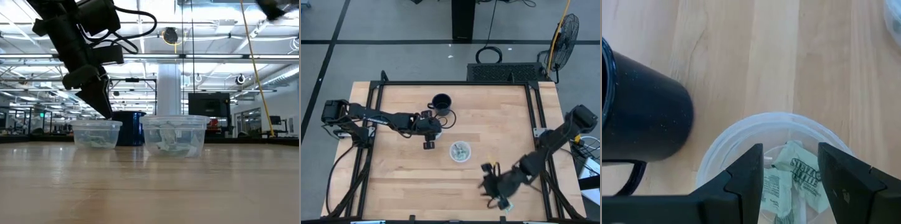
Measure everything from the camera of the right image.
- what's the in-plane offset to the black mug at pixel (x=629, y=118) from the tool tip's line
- Left by 10.4 cm, then up by 0.8 cm
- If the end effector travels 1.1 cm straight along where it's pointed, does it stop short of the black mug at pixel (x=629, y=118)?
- Yes
